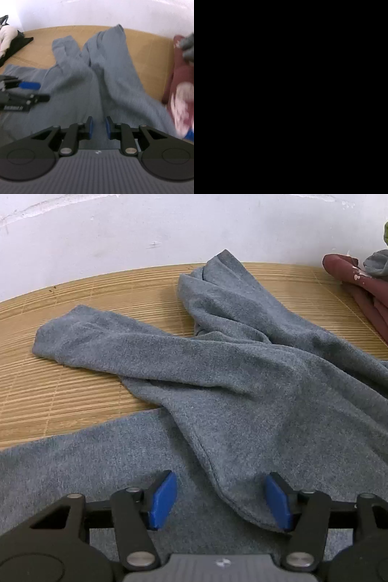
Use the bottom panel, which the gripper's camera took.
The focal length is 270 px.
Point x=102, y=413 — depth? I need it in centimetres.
21.2 cm
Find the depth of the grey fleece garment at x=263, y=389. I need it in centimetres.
17.7 cm
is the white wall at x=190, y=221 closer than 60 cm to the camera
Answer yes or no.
Yes
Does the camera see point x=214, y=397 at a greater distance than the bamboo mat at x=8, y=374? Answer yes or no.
No
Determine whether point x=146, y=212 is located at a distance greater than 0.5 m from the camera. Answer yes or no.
No
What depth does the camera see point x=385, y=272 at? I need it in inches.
10.9 in
